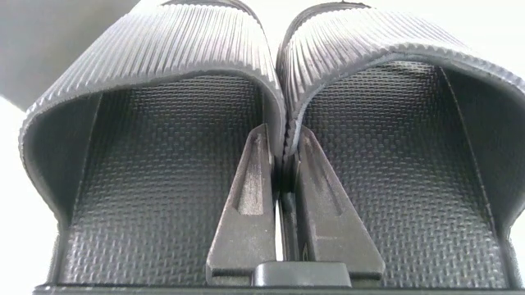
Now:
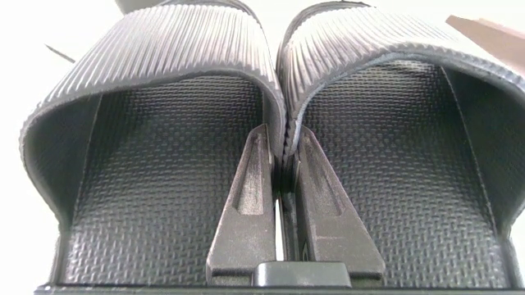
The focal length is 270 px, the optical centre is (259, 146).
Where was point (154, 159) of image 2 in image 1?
moved
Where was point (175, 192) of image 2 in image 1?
moved
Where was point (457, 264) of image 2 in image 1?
moved
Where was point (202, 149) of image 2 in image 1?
moved
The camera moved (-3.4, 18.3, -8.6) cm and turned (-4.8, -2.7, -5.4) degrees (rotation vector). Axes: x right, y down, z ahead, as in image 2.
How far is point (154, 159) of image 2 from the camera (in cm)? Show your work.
Same point in image 1: it moved, so can't triangulate
Depth by eye ≈ 12.9 cm
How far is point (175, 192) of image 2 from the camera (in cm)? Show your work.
Same point in image 1: it moved, so can't triangulate
Depth by eye ≈ 12.2 cm
